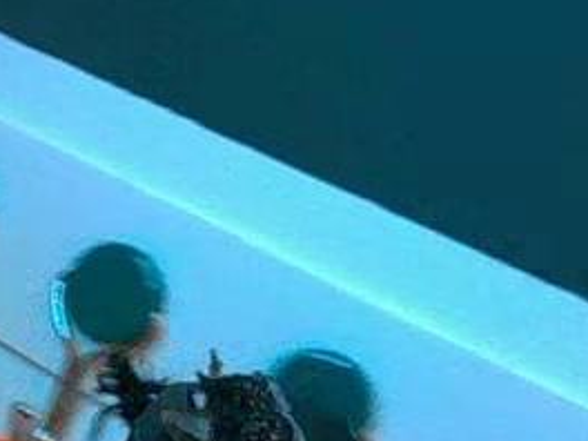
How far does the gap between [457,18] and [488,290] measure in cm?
5.3

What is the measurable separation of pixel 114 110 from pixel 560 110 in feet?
0.275

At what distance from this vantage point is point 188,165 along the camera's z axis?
177 mm

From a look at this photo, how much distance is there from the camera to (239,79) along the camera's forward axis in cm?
18.3

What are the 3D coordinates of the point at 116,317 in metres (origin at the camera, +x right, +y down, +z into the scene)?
(-0.034, 0.018, 0.170)

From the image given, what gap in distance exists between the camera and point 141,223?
6.87 inches

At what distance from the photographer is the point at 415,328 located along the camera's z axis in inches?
6.43

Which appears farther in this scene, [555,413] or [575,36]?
[575,36]

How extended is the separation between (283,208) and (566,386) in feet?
0.189

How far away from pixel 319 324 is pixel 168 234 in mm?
34

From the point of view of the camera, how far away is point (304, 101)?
0.181 m

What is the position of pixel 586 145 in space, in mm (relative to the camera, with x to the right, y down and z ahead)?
(51, -13, 174)

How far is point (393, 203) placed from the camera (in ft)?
0.567

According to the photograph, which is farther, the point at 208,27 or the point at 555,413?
the point at 208,27

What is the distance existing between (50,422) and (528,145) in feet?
0.335

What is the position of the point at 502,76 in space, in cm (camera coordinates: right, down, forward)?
(3.7, -2.6, 17.9)

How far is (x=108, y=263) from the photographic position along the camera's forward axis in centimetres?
17.3

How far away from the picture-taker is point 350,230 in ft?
0.558

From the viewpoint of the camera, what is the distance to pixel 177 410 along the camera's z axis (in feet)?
0.307

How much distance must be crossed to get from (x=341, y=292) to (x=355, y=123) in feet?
0.110
